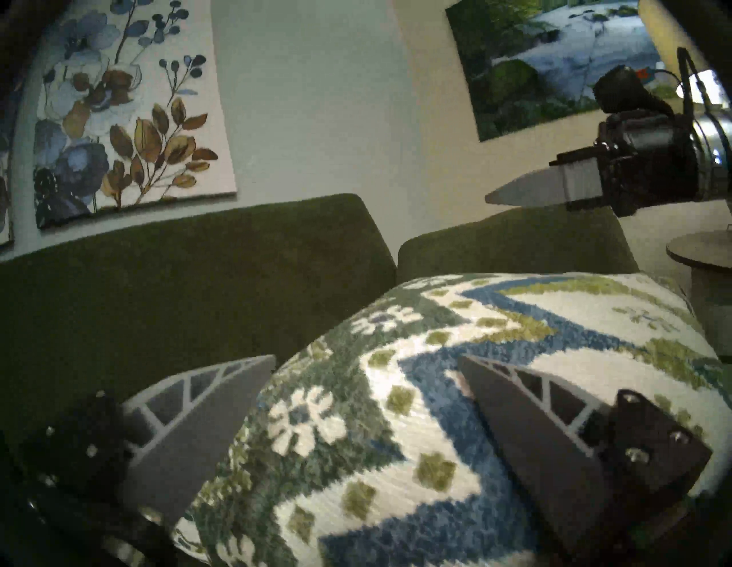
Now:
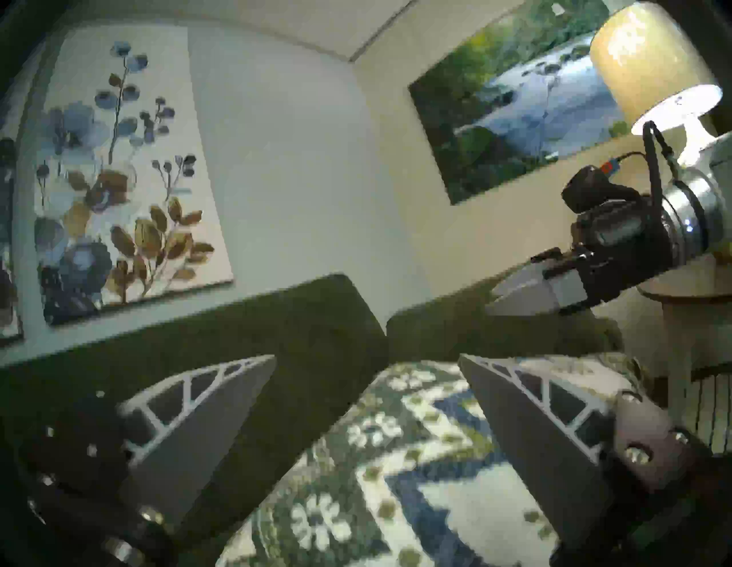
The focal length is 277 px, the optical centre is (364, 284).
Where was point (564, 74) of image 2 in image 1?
[611, 26]
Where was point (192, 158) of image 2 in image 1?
[202, 58]
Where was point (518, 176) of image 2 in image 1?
[556, 118]
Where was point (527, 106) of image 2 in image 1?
[572, 48]
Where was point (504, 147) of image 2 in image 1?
[544, 85]
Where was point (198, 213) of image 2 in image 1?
[203, 116]
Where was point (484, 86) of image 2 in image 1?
[528, 19]
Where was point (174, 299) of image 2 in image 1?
[171, 207]
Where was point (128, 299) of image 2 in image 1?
[123, 203]
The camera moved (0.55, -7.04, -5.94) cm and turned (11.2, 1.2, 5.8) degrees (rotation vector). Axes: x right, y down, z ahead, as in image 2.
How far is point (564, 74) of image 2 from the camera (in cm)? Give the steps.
Same point in image 1: (611, 26)
Lens distortion: too large to triangulate
Estimated depth: about 103.9 cm
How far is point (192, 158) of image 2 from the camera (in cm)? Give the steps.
Same point in image 1: (202, 58)
Lens distortion: too large to triangulate
Estimated depth: about 96.3 cm
